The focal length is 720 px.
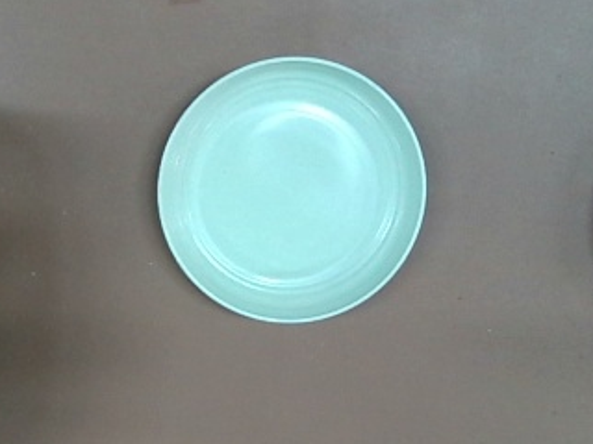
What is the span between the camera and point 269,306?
21.86 inches

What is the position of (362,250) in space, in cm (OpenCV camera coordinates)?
(4.9, 2.2, 56.3)

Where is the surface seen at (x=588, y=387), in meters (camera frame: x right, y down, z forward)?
(0.235, 0.136, 0.618)

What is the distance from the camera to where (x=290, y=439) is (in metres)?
0.59

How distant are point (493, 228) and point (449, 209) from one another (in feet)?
0.13

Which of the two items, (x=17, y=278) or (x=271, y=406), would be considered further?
(x=271, y=406)

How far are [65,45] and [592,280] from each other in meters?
0.45

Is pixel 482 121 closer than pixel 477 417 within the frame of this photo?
Yes

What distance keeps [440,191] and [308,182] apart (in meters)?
0.10

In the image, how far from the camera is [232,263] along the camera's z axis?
1.812 feet

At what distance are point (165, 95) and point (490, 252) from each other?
28.1 cm

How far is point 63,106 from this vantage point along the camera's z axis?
1.724ft

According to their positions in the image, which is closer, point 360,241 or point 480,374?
point 360,241

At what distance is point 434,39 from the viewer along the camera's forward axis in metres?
0.56

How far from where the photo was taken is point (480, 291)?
593mm

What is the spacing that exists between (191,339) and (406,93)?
253 mm

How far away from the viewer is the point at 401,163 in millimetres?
552

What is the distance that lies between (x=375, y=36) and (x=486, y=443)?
0.34m

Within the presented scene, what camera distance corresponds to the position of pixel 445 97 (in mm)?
565

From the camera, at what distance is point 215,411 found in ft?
1.90

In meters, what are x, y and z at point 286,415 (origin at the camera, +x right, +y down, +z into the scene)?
(-0.009, 0.158, 0.588)
